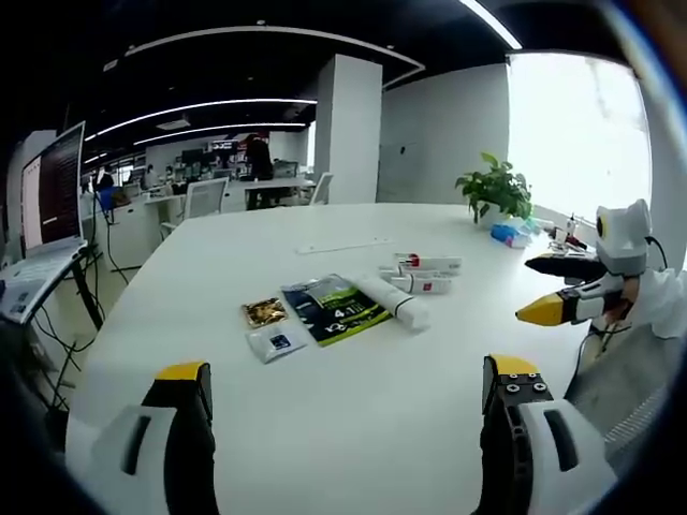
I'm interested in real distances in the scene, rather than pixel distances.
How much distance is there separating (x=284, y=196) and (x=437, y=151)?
2.27m

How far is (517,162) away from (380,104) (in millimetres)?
1981

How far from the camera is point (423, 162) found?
3.00m

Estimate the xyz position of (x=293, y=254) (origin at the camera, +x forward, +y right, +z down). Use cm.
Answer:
(53.8, -13.0, -0.6)

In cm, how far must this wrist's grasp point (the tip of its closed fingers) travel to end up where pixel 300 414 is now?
12.6

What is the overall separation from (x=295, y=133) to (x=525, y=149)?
5246 millimetres

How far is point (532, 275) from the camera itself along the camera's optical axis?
1.593ft

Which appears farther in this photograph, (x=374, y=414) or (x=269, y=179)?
(x=269, y=179)

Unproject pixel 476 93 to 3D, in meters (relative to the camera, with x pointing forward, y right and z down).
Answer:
(1.938, 1.595, -2.034)

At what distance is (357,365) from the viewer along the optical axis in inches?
9.77

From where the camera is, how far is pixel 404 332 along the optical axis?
305mm

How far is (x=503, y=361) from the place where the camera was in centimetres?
8.3

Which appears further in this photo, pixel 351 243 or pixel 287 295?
pixel 351 243

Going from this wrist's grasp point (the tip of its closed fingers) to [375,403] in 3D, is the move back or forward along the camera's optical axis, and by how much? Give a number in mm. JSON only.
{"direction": "forward", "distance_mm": 73}

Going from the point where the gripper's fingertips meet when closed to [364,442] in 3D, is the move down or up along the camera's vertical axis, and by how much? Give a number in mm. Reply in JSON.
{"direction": "down", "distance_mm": 118}

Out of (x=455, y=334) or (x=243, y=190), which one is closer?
(x=455, y=334)

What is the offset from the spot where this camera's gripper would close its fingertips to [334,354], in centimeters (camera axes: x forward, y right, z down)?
(13.8, -1.4, 6.9)

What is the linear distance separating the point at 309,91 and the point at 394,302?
16.945 ft

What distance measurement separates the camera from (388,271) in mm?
424

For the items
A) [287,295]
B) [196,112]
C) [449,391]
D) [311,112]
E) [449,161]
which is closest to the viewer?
[449,391]

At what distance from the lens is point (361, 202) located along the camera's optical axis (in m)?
3.10

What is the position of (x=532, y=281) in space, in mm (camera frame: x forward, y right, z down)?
(450, 487, 64)

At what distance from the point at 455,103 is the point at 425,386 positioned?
326.9 cm

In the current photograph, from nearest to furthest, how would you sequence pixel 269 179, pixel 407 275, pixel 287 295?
pixel 287 295, pixel 407 275, pixel 269 179

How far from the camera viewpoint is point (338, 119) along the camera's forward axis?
254.4 centimetres

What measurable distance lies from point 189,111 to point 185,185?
11.934ft

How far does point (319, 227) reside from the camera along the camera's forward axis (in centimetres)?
75.4
